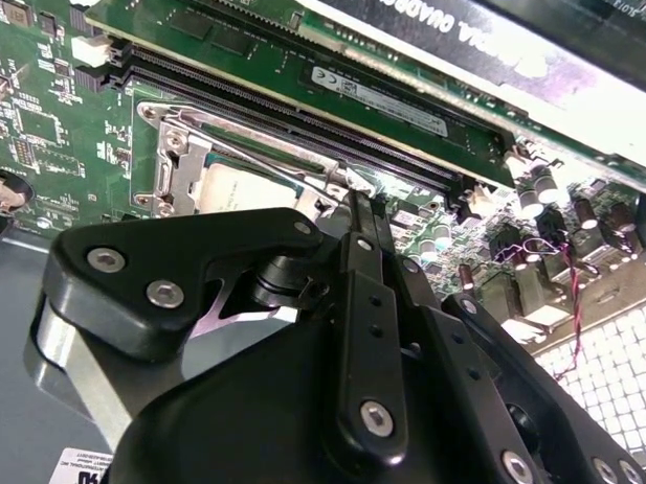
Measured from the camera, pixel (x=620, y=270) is 18.1 cm away.
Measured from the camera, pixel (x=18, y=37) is 14.4 cm away.
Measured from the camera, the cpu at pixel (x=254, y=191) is 18.1 cm away.
